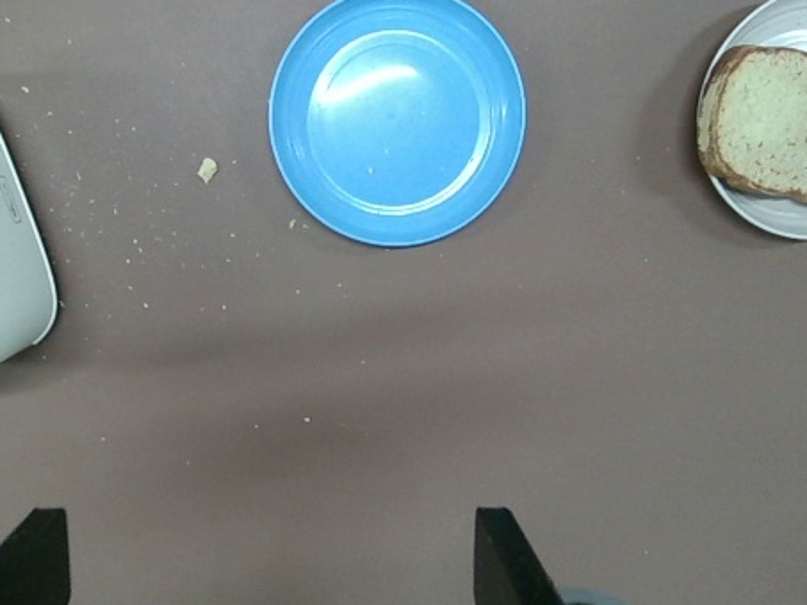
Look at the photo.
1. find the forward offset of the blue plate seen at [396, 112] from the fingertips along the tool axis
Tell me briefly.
The blue plate seen at [396, 112]: 0.394 metres.
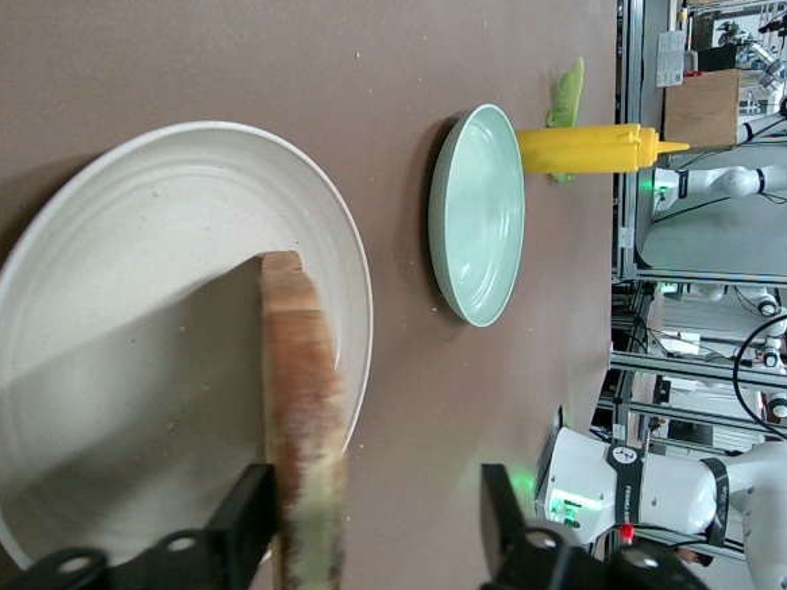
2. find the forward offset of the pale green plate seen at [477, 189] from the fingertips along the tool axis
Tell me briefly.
The pale green plate seen at [477, 189]: 0.343 metres.
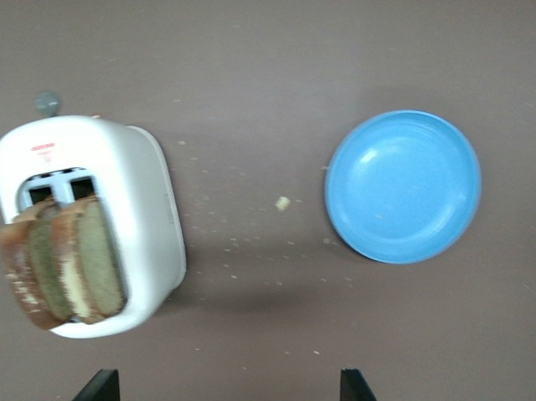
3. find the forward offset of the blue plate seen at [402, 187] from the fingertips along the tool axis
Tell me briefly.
The blue plate seen at [402, 187]: 0.345 metres.
